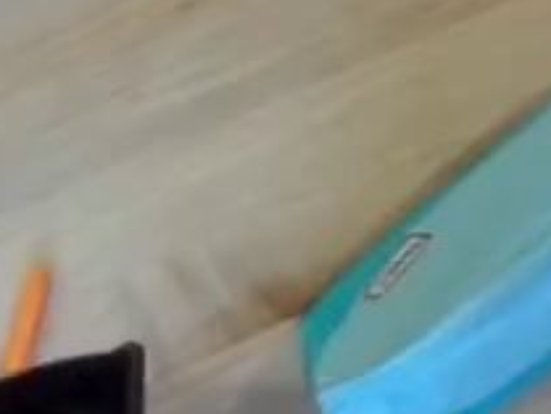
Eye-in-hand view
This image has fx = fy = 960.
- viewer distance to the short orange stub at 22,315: 0.387 metres.
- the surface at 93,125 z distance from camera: 0.417 metres.
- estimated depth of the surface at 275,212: 0.420 metres.
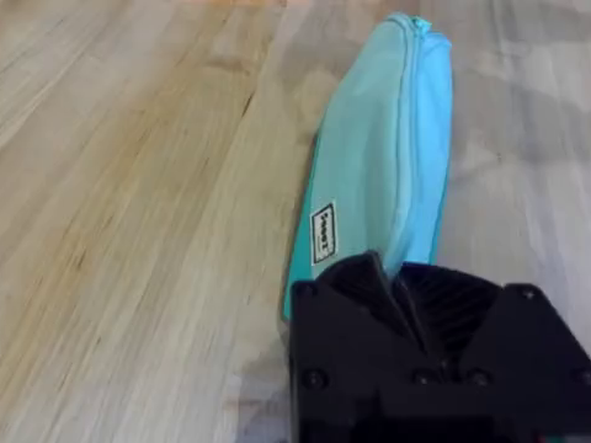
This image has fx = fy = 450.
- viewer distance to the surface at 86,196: 0.280 metres.
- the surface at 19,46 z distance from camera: 0.345 metres.
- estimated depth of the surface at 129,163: 0.300 metres.
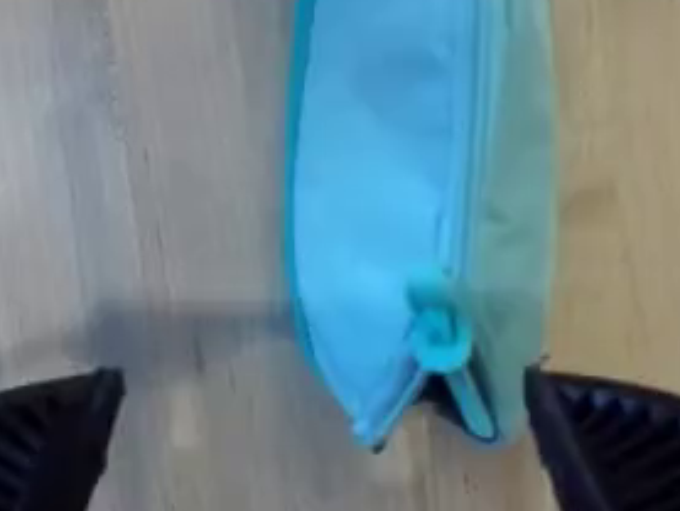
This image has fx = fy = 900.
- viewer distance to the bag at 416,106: 0.263 metres.
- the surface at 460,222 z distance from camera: 0.250 metres.
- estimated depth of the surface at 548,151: 0.279 metres.
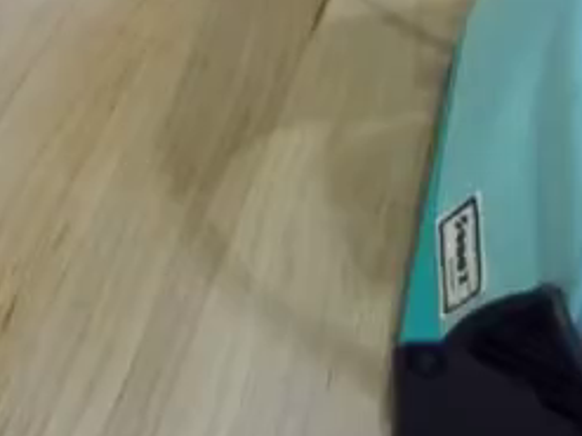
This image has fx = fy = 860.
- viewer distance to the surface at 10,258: 0.281 metres.
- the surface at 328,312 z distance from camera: 0.275 metres.
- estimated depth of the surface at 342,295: 0.278 metres.
